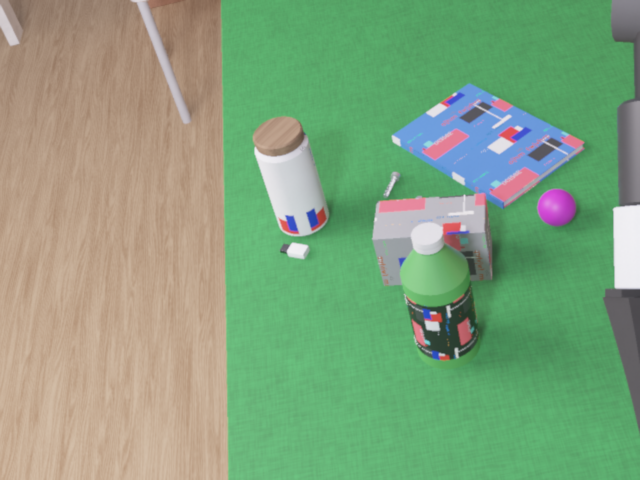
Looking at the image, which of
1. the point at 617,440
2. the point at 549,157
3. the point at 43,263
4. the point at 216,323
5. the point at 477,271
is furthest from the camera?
the point at 43,263

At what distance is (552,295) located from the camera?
109.3 cm

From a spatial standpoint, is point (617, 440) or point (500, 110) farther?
point (500, 110)

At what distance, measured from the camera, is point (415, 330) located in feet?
3.40

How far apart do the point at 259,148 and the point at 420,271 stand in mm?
282

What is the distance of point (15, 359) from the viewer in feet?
8.38

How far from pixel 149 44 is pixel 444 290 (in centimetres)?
274.5

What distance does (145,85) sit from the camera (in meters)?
3.34

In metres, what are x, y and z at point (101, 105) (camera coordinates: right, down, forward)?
(-0.713, -0.439, 3.310)

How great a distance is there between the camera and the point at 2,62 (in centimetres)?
365.5

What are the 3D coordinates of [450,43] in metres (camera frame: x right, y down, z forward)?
(0.189, -0.285, 1.473)

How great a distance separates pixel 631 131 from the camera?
694 mm

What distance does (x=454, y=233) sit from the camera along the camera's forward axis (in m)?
1.08

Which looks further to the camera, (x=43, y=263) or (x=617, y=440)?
(x=43, y=263)

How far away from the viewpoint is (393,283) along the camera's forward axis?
45.31 inches

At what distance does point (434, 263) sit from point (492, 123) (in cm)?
39.6

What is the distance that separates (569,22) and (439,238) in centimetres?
62.9
